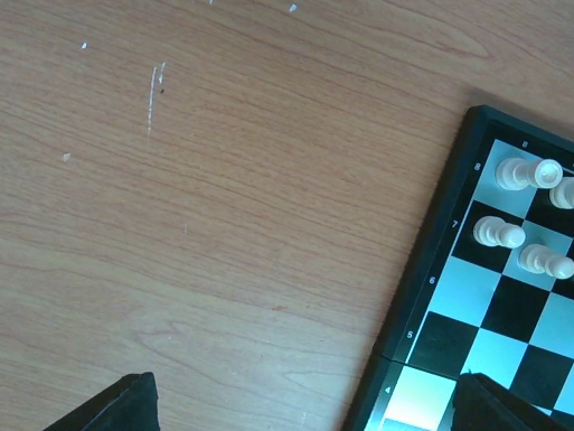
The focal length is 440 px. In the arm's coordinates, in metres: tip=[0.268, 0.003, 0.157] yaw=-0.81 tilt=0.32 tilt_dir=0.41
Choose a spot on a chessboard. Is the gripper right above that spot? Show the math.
Chessboard: at (555, 340)
Where the gripper would land: (275, 271)
Gap right in the picture ≈ 0.157 m
Gap up in the picture ≈ -0.040 m
Picture right, in the arm's axes = (cos(yaw), sin(yaw)) = (cos(-0.81), sin(-0.81)) = (0.689, -0.724)
Picture up, in the arm's axes = (-sin(yaw), cos(yaw)) = (0.724, 0.689)
Move = gap right × picture right + gap up × picture up = 0.157 × (0.689, -0.724) + (-0.040) × (0.724, 0.689) = (0.079, -0.141) m
New position = tip + move = (0.268, 0.003) + (0.079, -0.141) = (0.347, -0.138) m
Distance to move = √(0.079² + (-0.141)²) = 0.162 m
Lined up (within 0.02 m)? 0.162 ≥ 0.02, so no
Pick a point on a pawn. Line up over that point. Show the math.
Pawn: at (492, 232)
Where the gripper would land: (275, 271)
Gap right in the picture ≈ 0.106 m
Gap up in the picture ≈ 0.023 m
Picture right, in the arm's axes = (cos(yaw), sin(yaw)) = (cos(-0.81), sin(-0.81)) = (0.689, -0.724)
Picture up, in the arm's axes = (-sin(yaw), cos(yaw)) = (0.724, 0.689)
Move = gap right × picture right + gap up × picture up = 0.106 × (0.689, -0.724) + 0.023 × (0.724, 0.689) = (0.090, -0.061) m
New position = tip + move = (0.268, 0.003) + (0.090, -0.061) = (0.358, -0.058) m
Distance to move = √(0.090² + (-0.061)²) = 0.109 m
Already lined up (within 0.02 m)? 0.109 ≥ 0.02, so no
